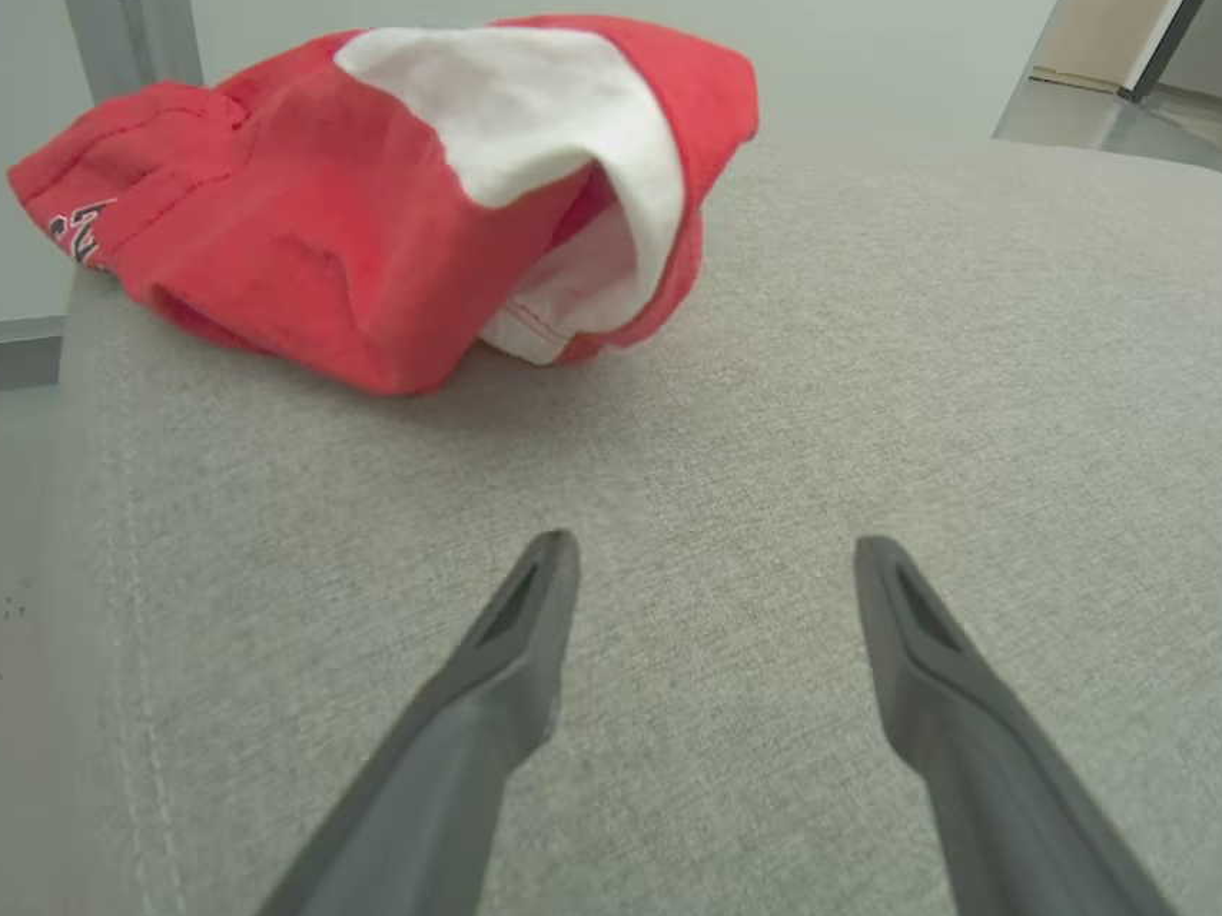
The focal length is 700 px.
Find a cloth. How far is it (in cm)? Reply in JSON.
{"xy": [419, 193], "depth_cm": 15.2}
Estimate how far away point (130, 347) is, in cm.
22.7
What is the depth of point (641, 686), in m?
0.155
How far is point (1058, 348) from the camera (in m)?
0.299
